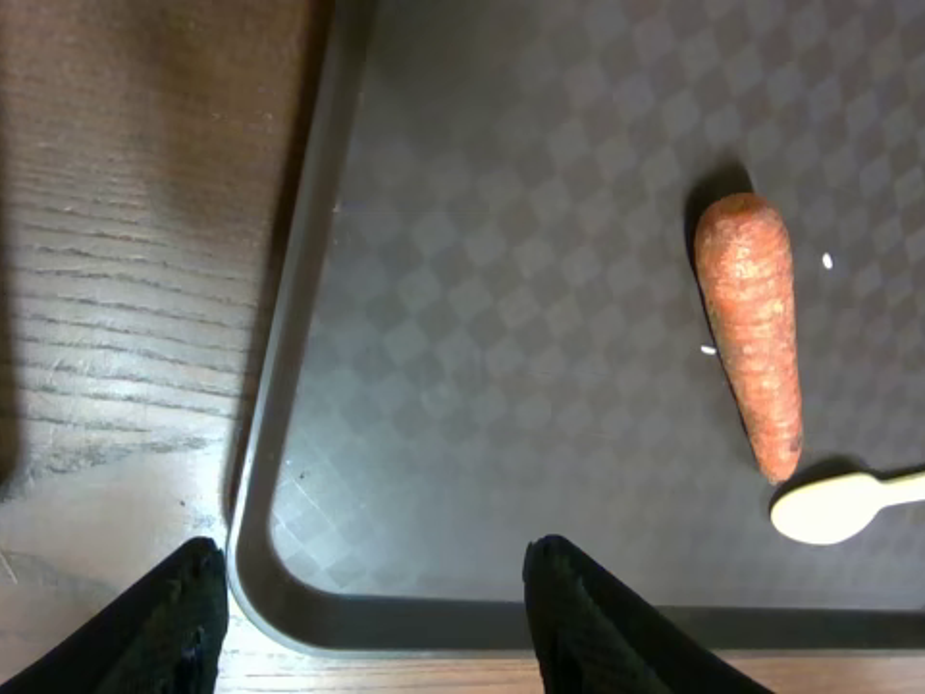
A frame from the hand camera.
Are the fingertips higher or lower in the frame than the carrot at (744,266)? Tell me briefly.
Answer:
The fingertips are lower in the frame.
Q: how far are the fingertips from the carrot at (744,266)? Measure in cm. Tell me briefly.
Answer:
16.2 centimetres from the fingertips.
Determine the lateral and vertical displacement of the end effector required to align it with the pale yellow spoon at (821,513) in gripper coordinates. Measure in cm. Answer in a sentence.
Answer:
It's 19.5 centimetres right and 10.9 centimetres down in the gripper's frame.
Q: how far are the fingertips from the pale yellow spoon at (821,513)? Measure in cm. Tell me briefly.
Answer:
26.3 centimetres from the fingertips.
